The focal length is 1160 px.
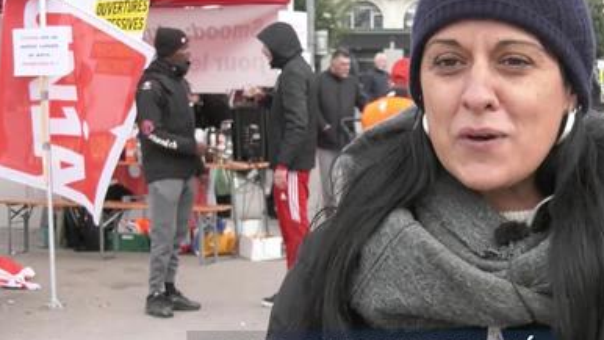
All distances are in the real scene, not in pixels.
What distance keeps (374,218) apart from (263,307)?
705 cm

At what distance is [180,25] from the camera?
488 inches

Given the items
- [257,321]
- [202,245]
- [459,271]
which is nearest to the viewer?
[459,271]

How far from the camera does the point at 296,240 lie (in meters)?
8.85

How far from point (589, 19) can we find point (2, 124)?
25.3 ft

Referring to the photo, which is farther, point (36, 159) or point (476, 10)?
point (36, 159)

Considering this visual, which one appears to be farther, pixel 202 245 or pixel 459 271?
pixel 202 245

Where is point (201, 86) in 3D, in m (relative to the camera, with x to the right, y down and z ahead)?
(-1.06, -0.87, 12.36)

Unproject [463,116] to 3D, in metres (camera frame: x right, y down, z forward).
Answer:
(0.23, -0.08, 1.64)

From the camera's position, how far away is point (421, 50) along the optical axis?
173 centimetres

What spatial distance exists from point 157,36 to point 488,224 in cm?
702

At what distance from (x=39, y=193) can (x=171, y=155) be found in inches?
154

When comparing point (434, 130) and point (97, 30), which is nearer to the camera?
point (434, 130)

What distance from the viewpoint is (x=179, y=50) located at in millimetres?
8473

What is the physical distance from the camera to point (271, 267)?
10.6 meters

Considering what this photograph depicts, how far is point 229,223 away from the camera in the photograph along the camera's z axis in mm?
11431

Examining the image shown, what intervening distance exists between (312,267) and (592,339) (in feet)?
1.47

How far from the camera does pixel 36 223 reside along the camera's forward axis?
13.5 meters

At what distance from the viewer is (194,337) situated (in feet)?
10.1

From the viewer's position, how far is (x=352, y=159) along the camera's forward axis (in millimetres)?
1881

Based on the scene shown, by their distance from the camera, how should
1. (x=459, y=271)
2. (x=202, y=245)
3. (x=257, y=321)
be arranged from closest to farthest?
1. (x=459, y=271)
2. (x=257, y=321)
3. (x=202, y=245)

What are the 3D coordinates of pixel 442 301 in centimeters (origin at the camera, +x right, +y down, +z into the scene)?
(20, 18, 162)

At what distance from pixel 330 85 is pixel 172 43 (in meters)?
3.64
